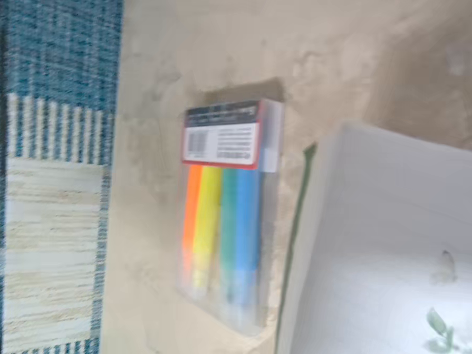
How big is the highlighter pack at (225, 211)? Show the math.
Physical span: about 14.0 cm
Edges: (217, 316), (234, 103)
Span in the image = sqrt((234 - 217)^2 + (316 - 103)^2) = 214 px
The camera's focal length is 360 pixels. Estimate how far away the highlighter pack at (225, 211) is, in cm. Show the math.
Depth = focal length * physical span / span in the image = 360 * 14.0 / 214 = 23.6 cm
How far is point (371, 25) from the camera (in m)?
0.172
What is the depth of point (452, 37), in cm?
14.4
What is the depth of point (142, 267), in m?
0.375
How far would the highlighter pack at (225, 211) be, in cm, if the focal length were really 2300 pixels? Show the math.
Depth = focal length * physical span / span in the image = 2300 * 14.0 / 214 = 150.5 cm
